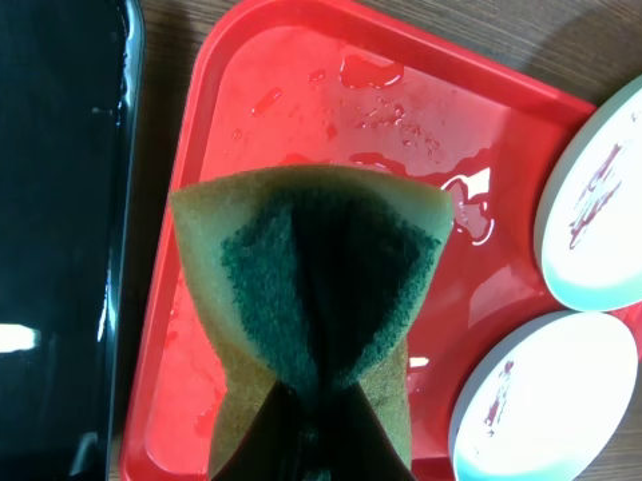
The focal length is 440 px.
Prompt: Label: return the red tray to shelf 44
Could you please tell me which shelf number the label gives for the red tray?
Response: The label says the red tray goes on shelf 44.

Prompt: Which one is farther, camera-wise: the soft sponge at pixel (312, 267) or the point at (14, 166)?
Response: point at (14, 166)

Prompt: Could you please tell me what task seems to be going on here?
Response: The gripper seems to be using a sponge to clean trays and dishes.

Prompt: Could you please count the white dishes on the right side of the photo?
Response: There are two white dishes.

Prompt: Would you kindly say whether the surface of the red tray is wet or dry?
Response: Wet, with scattered droplets

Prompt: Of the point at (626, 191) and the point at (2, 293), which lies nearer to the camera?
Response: point at (2, 293)

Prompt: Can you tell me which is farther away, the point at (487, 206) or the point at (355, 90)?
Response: point at (487, 206)

